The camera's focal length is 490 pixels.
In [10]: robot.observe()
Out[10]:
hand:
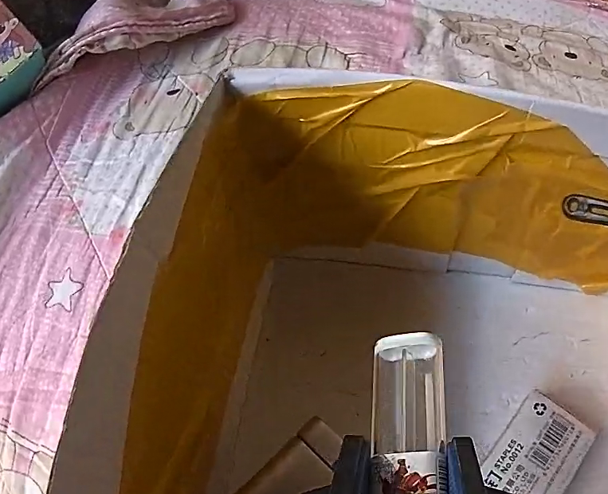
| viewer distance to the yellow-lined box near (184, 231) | 16 centimetres. |
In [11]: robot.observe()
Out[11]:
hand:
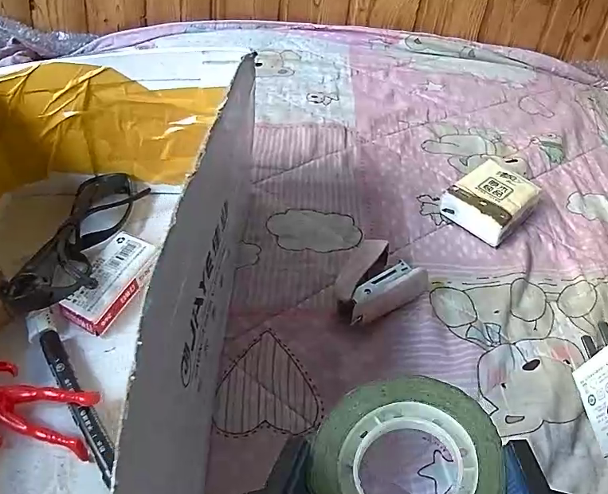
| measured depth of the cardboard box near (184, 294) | 18 centimetres. |
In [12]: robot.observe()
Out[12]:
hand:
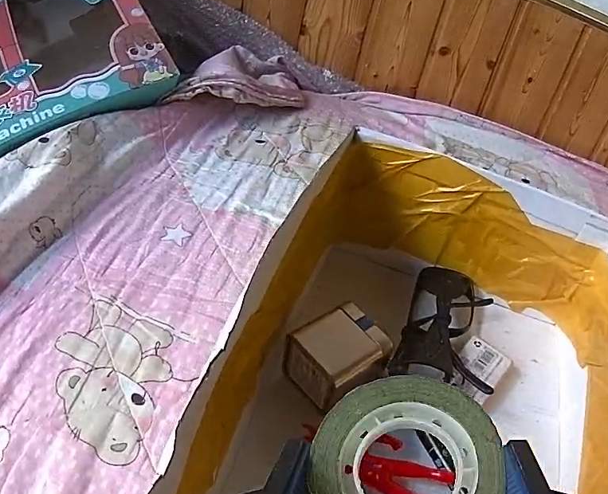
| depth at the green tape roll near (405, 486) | 27 centimetres. |
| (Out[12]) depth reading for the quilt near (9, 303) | 35 centimetres. |
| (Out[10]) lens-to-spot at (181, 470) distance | 16 centimetres. |
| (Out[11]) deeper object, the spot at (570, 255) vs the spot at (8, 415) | The spot at (570, 255). |
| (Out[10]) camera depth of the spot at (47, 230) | 31 centimetres. |
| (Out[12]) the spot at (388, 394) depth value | 12 centimetres. |
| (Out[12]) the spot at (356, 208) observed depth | 39 centimetres. |
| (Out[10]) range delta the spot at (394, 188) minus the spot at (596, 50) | -17 centimetres. |
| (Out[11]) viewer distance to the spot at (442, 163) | 42 centimetres. |
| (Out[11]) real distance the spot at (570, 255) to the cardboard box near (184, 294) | 30 centimetres. |
